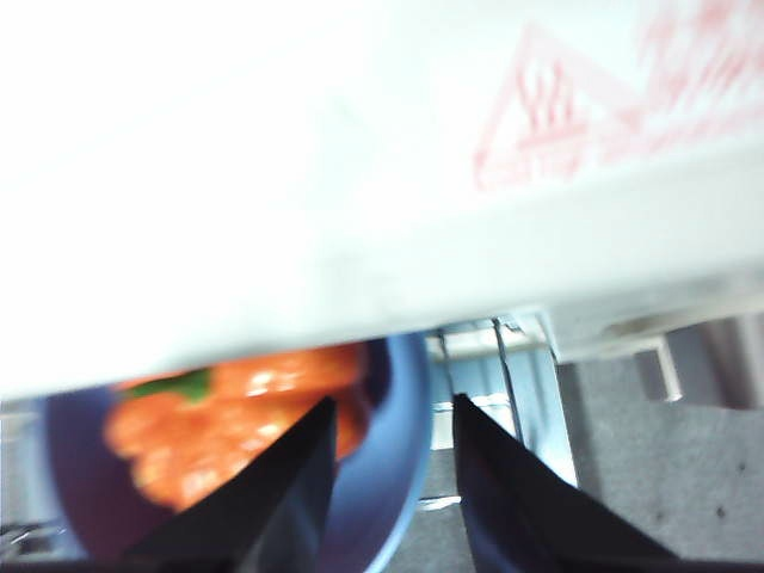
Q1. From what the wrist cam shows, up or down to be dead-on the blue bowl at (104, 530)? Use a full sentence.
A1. Going by the hand-eye camera, the hand must shift toward the blue bowl at (104, 530) down.

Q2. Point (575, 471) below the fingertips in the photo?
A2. Yes.

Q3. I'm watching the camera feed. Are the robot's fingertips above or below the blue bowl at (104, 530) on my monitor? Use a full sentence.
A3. The robot's fingertips appear above the blue bowl at (104, 530) in the photo.

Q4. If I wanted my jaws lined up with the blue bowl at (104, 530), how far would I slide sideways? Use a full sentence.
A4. The sideways correction needed to align the end effector with the blue bowl at (104, 530) is 92 mm to the left.

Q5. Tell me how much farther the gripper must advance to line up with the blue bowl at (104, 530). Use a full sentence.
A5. Ignoring sideways offset, the blue bowl at (104, 530) is ahead of the fingertips along the gripper's axis by 27 mm.

